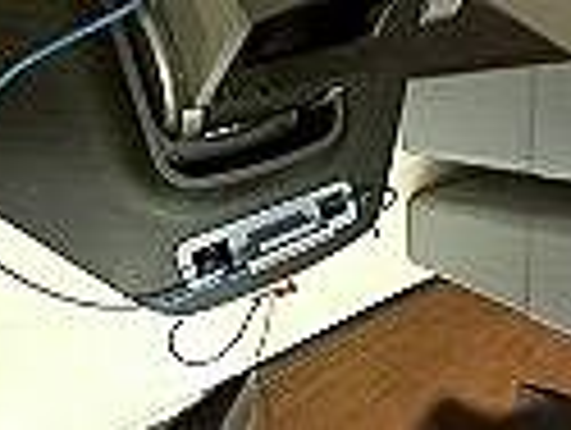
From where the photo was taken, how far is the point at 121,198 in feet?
1.268

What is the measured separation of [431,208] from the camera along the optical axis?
3.323ft

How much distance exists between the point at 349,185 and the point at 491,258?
555 millimetres

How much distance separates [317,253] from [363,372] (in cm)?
73.9

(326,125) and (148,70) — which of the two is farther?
(326,125)

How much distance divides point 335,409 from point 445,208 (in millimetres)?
589

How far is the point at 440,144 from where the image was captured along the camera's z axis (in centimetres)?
89.9

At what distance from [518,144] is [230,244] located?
60.4cm

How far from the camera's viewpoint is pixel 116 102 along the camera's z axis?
1.214ft

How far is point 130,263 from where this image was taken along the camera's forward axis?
39.9 cm

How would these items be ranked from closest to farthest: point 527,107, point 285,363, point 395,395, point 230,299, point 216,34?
point 216,34 < point 230,299 < point 527,107 < point 285,363 < point 395,395

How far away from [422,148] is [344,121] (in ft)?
1.676

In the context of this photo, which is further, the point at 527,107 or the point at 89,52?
the point at 527,107

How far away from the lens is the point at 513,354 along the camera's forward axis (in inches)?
53.64

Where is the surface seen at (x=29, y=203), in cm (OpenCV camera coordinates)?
(-21.2, -1.0, 35.8)

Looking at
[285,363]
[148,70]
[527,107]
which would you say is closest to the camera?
[148,70]

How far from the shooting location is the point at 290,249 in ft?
1.452

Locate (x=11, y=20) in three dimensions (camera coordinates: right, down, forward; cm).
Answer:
(-21.4, -15.2, 33.7)

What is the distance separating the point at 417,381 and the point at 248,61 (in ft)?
3.890

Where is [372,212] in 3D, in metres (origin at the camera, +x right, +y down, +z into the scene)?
(0.113, -0.003, 0.534)

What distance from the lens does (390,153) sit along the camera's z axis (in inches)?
21.35

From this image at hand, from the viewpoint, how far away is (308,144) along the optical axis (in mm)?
459

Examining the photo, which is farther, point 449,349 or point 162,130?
point 449,349
